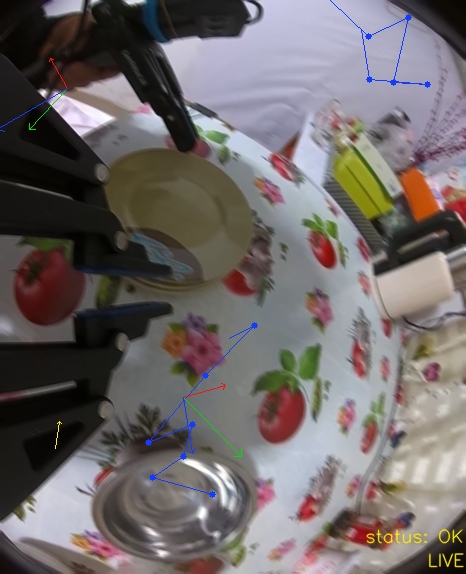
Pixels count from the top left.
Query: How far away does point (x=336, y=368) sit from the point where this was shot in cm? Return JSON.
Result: {"value_cm": 25.5}
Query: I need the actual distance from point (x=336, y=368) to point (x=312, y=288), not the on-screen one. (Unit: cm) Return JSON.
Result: {"value_cm": 11.6}
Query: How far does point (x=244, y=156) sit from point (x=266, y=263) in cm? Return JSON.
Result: {"value_cm": 18.8}
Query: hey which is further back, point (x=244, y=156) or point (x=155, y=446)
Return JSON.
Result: {"value": "point (x=244, y=156)"}
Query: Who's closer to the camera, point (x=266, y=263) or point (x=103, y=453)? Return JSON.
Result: {"value": "point (x=103, y=453)"}
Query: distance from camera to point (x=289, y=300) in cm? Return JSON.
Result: {"value_cm": 24.8}
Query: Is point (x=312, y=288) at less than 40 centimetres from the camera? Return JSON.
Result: {"value": true}
